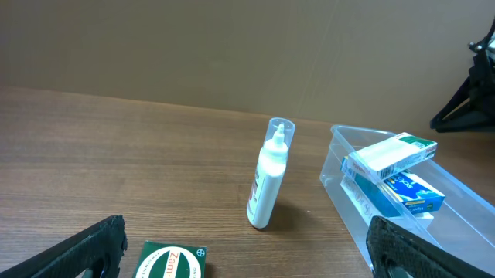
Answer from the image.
### From the camera's angle, does the green pack head right if it's pushed at the white bottle near [274, 153]?
yes

### If a wipe transition reveals the image starting from the left edge, is the gripper revealed before or after the green pack?
after

### If this photo were rotated 180 degrees, which would then sit nearer the top edge, the green pack or the white bottle near [274, 153]?
the green pack

